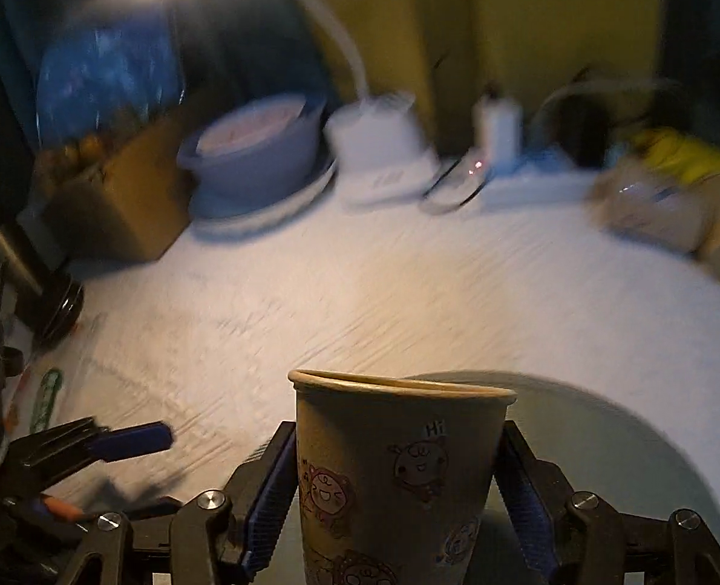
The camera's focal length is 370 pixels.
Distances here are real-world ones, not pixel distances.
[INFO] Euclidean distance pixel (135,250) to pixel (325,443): 0.39 m
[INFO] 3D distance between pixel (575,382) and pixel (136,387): 0.33 m
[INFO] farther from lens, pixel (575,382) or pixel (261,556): pixel (575,382)
